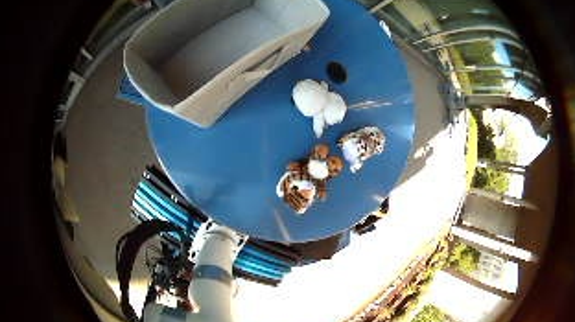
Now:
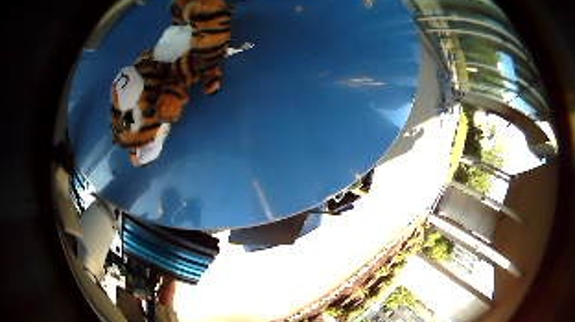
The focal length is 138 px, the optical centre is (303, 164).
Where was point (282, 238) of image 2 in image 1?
[325, 253]
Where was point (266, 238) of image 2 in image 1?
[316, 253]
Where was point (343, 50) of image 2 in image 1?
hidden
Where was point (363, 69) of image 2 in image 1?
hidden
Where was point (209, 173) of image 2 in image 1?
[316, 213]
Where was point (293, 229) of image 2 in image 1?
[333, 246]
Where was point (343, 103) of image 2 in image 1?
[368, 172]
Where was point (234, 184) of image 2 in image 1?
[325, 217]
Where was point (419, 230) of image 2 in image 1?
[443, 245]
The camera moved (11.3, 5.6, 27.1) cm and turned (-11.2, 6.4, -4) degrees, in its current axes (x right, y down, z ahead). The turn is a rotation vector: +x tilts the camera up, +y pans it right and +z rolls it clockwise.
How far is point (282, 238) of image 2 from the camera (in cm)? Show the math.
Same point in image 1: (325, 253)
Lens distortion: too large to triangulate
Depth by eye ~ 64.3 cm
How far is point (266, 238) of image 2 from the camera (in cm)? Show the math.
Same point in image 1: (316, 253)
Lens distortion: too large to triangulate
Depth by eye ~ 59.1 cm
